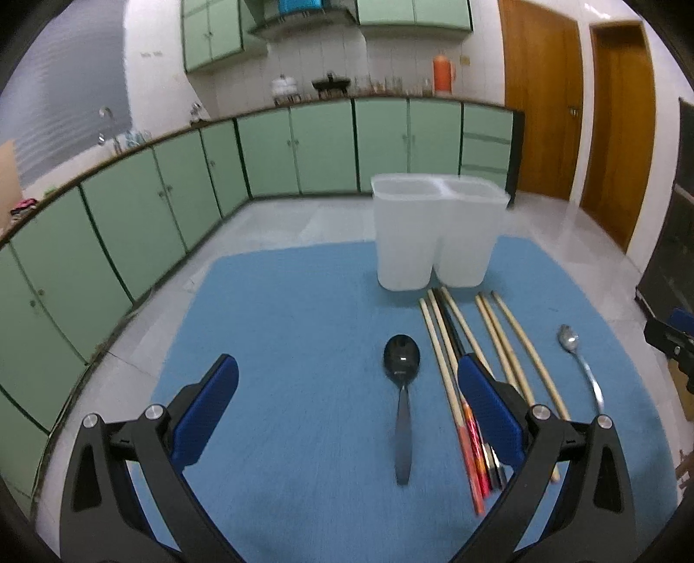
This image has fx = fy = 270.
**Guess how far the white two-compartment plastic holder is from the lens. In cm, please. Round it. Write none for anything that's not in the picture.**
Maybe 25 cm.

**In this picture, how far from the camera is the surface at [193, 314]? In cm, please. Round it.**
It's about 32 cm away.

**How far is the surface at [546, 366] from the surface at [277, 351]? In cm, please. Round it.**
Estimated: 29 cm.

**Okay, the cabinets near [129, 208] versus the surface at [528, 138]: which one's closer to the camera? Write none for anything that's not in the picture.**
That's the cabinets near [129, 208].

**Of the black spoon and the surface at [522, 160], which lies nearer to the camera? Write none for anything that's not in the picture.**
That would be the black spoon.

